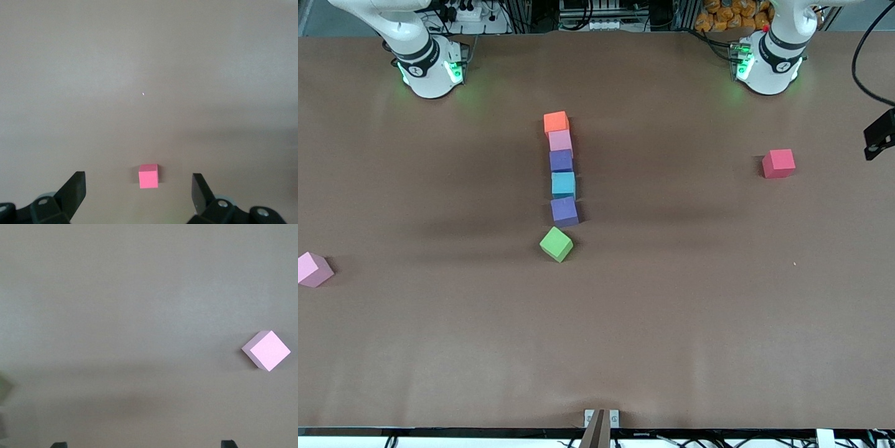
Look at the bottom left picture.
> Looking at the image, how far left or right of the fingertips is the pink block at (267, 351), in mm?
224 mm to the right
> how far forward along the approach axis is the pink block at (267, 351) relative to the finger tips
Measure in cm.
35.7 cm
